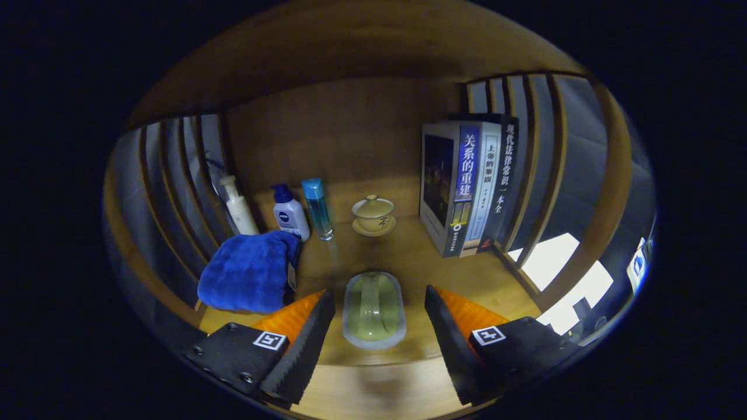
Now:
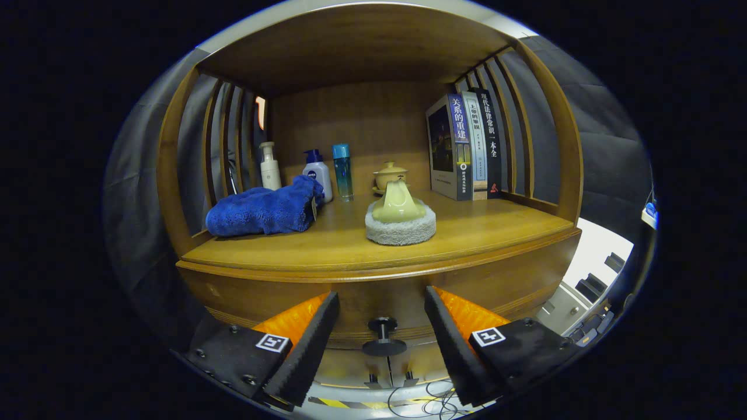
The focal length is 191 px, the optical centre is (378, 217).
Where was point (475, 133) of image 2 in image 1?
[483, 188]
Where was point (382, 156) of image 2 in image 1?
[364, 183]
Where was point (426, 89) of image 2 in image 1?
[428, 91]
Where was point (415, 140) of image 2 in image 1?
[406, 161]
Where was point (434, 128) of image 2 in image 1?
[431, 156]
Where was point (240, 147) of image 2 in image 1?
[199, 198]
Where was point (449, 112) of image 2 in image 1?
[457, 153]
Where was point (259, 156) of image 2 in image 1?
[222, 195]
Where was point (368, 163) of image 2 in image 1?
[348, 191]
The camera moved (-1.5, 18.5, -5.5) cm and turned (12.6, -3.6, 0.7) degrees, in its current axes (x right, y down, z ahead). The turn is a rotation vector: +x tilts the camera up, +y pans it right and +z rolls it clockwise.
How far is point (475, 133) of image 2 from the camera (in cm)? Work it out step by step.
Match in image 1: (483, 188)
Lens distortion: too large to triangulate
Depth by eye ≈ 29.5 cm
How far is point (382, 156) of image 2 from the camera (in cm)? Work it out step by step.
Match in image 1: (364, 183)
Lens distortion: too large to triangulate
Depth by eye ≈ 47.9 cm
